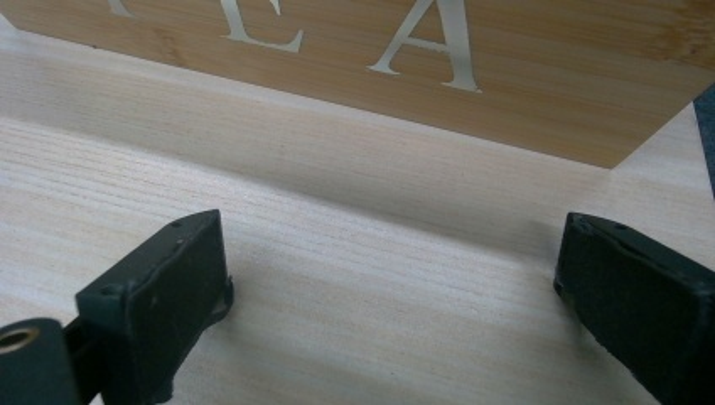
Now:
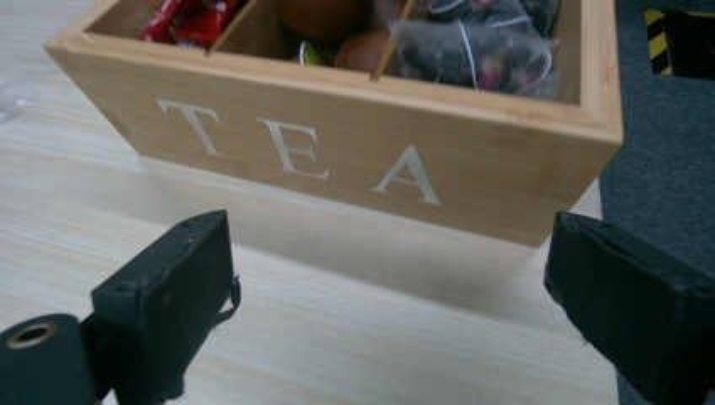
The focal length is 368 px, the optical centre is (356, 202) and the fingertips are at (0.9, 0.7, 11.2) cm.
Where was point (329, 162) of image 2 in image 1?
[304, 16]
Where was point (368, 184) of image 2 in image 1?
[364, 59]
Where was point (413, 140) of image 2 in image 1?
out of view
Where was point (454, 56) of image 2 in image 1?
out of view
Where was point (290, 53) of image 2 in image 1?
out of view
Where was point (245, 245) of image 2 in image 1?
[169, 155]
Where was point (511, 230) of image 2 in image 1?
[580, 138]
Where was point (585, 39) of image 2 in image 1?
out of view
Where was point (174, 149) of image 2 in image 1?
[63, 8]
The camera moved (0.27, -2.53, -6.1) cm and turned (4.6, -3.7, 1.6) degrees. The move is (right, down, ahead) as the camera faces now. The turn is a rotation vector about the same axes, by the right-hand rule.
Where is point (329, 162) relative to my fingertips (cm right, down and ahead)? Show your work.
In image 1: (304, 16)
Lens distortion: small
Without the rotation = (304, 16) rotated by (-4.6, 3.7, -1.6) degrees = (325, 54)
Parallax in y = 54 - 162 = -108 px
Pixels from centre = 54 - 202 = -148 px
Depth = (focal length · move down - pixels from centre · move ahead) / parallax = (368 · (-2.53) - (-148) · (-6.1)) / (-108) = (-931.04 - 902.8) / (-108) = -1833.84 / (-108) = 17.0 cm
Right of the camera = (x - centre x) · depth / focal length = (329 - 356) · 17.0 / 368 = -1.2 cm
Down from the camera = (y - centre y) · depth / focal length = (162 - 202) · 17.0 / 368 = -1.8 cm
Offset = (right, down, depth) - fingertips = (-1.2, -1.8, 17.0) - (0.9, 0.7, 11.2) = (-2.1, -2.5, 5.8) cm
Between the fingers? no
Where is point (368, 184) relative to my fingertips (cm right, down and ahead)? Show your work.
In image 1: (364, 59)
Lens distortion: small
Without the rotation = (364, 59) rotated by (-4.6, 3.7, -1.6) degrees = (384, 91)
Parallax in y = 91 - 184 = -93 px
Pixels from centre = 91 - 202 = -111 px
Depth = (focal length · move down - pixels from centre · move ahead) / parallax = (368 · (-2.53) - (-111) · (-6.1)) / (-93) = (-931.04 - 677.1) / (-93) = -1608.14 / (-93) = 17.3 cm
Right of the camera = (x - centre x) · depth / focal length = (368 - 356) · 17.3 / 368 = 0.6 cm
Down from the camera = (y - centre y) · depth / focal length = (184 - 202) · 17.3 / 368 = -0.8 cm
Offset = (right, down, depth) - fingertips = (0.6, -0.8, 17.3) - (0.9, 0.7, 11.2) = (-0.3, -1.5, 6.1) cm
Between the fingers? no
